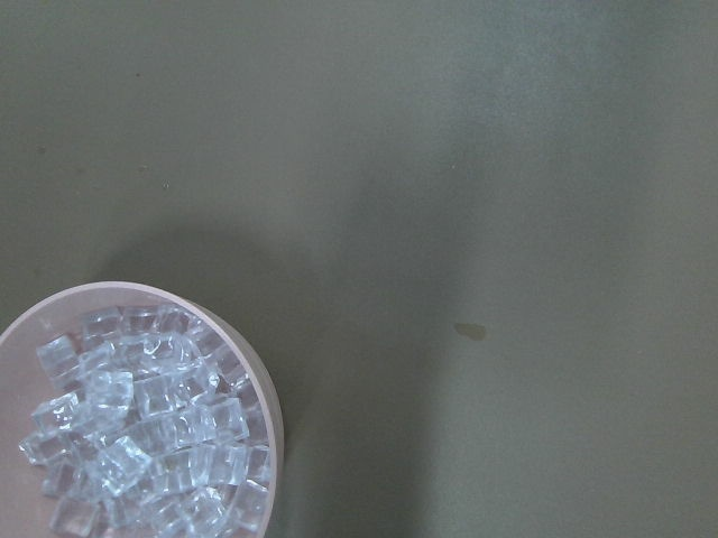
Q1. Say the depth of the spot at (435, 322).
A1. 365 mm

Q2. depth from camera for the spot at (10, 377)
A2. 331 mm

Q3. Is distance camera to the spot at (356, 341) smaller than 700 mm? Answer yes or no.
A3. yes

Q4. Given the spot at (701, 189) and the spot at (198, 175), return the one closer to the camera.
A4. the spot at (701, 189)

Q5. Checking: how far is the spot at (138, 466) from my camera right now?
A5. 318 mm

Q6. Find the depth of the spot at (701, 500).
A6. 331 mm

